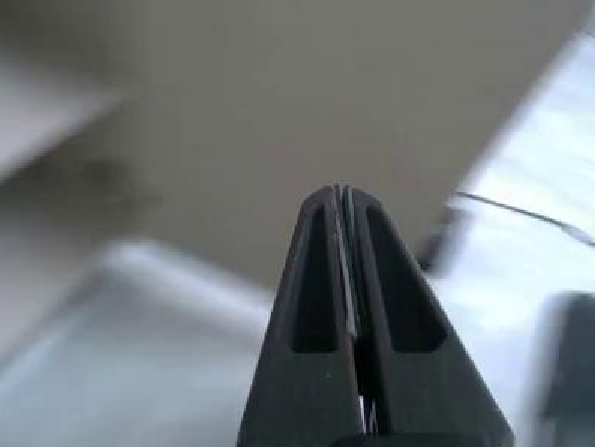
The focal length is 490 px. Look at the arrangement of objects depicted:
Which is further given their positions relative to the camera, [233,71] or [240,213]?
[240,213]

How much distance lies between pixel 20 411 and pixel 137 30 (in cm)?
55.8

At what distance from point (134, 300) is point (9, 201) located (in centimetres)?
24.8

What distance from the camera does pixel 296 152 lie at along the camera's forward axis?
0.555 m

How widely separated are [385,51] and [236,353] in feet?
1.898

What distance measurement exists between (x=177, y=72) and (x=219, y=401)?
1.694 feet

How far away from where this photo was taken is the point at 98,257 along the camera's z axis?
0.742 meters

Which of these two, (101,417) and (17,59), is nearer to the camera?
(17,59)

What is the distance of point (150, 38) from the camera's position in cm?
50.4

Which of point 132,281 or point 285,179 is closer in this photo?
point 285,179

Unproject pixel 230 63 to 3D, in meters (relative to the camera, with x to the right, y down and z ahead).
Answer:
(-0.068, -0.161, 0.497)

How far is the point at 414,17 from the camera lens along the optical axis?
0.415 m

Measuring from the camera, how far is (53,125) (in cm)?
51.3

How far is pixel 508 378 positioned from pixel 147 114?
2.652 ft

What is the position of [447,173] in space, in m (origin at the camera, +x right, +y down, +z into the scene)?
(0.158, -0.053, 0.519)

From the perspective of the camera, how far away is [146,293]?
2.834ft

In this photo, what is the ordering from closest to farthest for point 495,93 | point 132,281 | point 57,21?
point 495,93, point 57,21, point 132,281

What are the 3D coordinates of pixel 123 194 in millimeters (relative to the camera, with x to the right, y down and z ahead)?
(-247, -41, 699)

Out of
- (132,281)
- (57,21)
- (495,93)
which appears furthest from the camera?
(132,281)

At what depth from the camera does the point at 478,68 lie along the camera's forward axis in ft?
1.412

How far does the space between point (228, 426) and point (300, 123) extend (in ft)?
1.633

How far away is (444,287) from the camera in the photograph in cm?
103.3

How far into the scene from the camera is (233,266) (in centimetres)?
74.7
